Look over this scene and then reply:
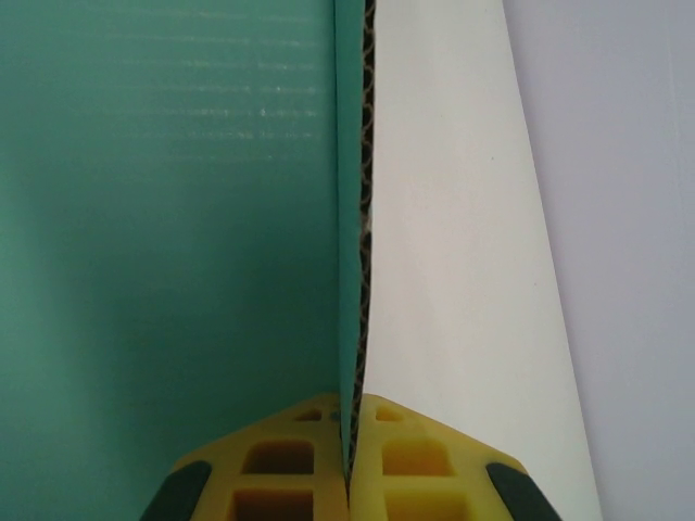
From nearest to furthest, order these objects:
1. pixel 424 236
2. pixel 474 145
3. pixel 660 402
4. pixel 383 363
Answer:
pixel 383 363
pixel 424 236
pixel 474 145
pixel 660 402

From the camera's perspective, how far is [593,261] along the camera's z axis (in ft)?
1.488

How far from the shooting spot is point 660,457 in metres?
0.488

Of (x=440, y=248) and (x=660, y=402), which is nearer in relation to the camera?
(x=440, y=248)

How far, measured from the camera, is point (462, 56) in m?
0.321

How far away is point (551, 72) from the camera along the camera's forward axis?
1.348 feet

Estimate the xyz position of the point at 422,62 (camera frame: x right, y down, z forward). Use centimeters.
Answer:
(4.7, -12.8, 27.4)

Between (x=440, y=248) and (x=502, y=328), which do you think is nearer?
(x=440, y=248)

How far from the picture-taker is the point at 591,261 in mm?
455

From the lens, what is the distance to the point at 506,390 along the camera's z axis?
0.343m

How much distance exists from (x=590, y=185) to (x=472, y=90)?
0.185 metres

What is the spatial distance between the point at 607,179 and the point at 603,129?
0.049 meters

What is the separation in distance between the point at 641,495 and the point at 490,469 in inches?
24.71

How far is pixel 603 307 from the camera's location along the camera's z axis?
0.465m

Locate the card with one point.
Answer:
(163, 217)

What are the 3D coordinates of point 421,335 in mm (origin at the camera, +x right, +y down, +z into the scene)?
(43, 45, 252)

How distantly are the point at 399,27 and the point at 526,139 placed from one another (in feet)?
0.739

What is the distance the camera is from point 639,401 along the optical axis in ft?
1.574
